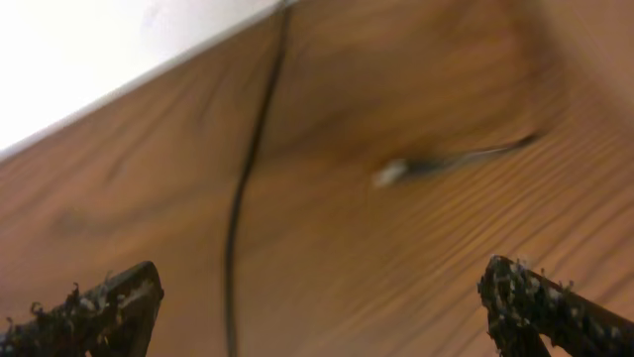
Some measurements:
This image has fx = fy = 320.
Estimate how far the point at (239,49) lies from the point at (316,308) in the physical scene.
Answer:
19.9 centimetres
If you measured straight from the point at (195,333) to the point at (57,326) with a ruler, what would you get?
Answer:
15.6 centimetres
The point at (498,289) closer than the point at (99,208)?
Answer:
yes
